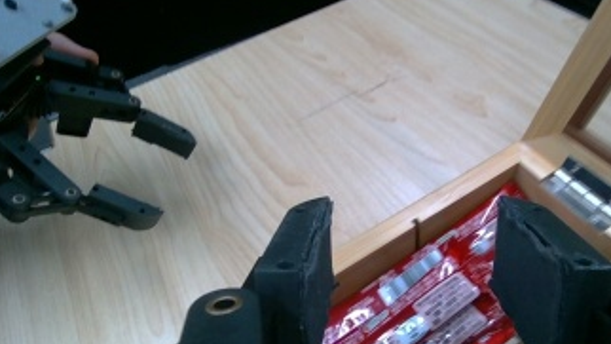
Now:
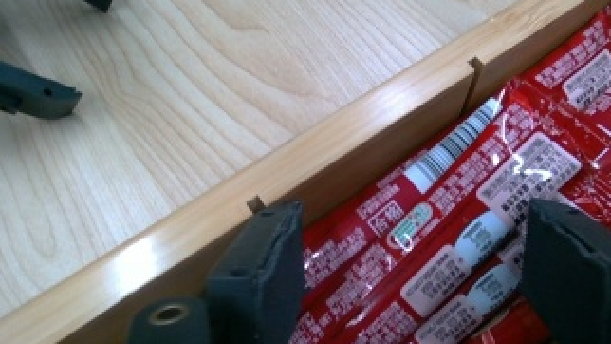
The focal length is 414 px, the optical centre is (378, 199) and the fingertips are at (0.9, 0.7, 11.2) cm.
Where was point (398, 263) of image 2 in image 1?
[364, 339]
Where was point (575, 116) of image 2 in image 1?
[480, 260]
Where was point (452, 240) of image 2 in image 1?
[394, 328]
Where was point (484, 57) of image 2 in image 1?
[422, 218]
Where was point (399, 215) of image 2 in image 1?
[372, 316]
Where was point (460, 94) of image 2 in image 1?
[409, 238]
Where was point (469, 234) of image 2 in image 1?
[405, 326]
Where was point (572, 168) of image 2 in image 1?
[472, 293]
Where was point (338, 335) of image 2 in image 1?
out of view
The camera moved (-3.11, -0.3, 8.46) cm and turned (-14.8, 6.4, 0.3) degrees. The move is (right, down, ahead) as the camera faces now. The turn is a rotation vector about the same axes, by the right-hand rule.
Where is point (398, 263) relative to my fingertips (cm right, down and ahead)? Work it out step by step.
In image 1: (364, 339)
Lens distortion: small
Corrected for the turn = (364, 339) rotated by (14.8, -6.4, -0.3) degrees = (319, 228)
Shift in x = 319 - 398 = -79 px
Pixels from centre = 319 - 378 = -59 px
Depth = (focal length * move right - pixels from centre * move ahead) / shift = (414 * (-3.11) - (-59) * 8.46) / (-79) = (-1287.54 - (-499.14)) / (-79) = -788.4 / (-79) = 10.0 cm
Right of the camera = (x - centre x) * depth / focal length = (398 - 378) * 10.0 / 414 = 0.5 cm
Down from the camera = (y - centre y) * depth / focal length = (263 - 199) * 10.0 / 414 = 1.5 cm
Offset = (right, down, depth) - fingertips = (0.5, 1.5, 10.0) - (0.9, 0.7, 11.2) = (-0.4, 0.8, -1.2) cm
Between the fingers? yes
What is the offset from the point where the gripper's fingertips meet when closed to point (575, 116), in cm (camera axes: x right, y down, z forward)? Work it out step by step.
In image 1: (480, 260)
Lens distortion: small
Corrected for the turn = (480, 260) rotated by (14.8, -6.4, -0.3) degrees = (432, 152)
Shift in x = 432 - 575 = -143 px
Pixels from centre = 432 - 378 = 54 px
Depth = (focal length * move right - pixels from centre * move ahead) / shift = (414 * (-3.11) - 54 * 8.46) / (-143) = (-1287.54 - 456.84) / (-143) = -1744.38 / (-143) = 12.2 cm
Right of the camera = (x - centre x) * depth / focal length = (575 - 378) * 12.2 / 414 = 5.8 cm
Down from the camera = (y - centre y) * depth / focal length = (116 - 199) * 12.2 / 414 = -2.4 cm
Offset = (right, down, depth) - fingertips = (5.8, -2.4, 12.2) - (0.9, 0.7, 11.2) = (4.9, -3.1, 1.0) cm
Between the fingers? no
